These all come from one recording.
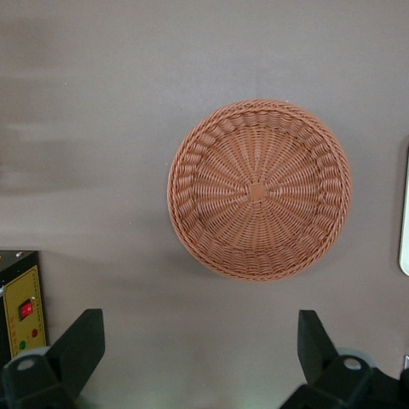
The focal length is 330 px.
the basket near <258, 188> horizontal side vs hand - Right.
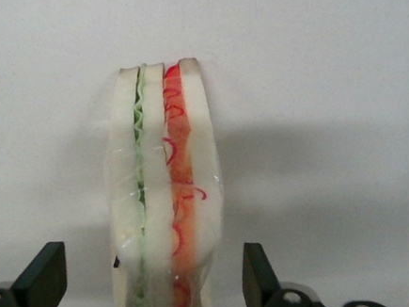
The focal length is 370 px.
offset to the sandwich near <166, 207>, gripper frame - Right by 0.005 metres / up by 0.027 metres / back by 0.014 metres.
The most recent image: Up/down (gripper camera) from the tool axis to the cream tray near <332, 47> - Up.
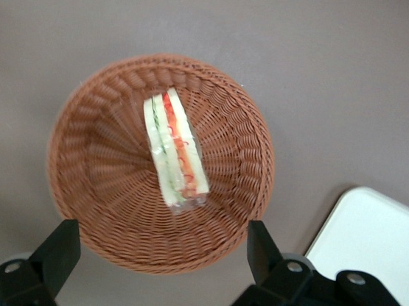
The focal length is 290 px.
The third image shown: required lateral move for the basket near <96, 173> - Left.
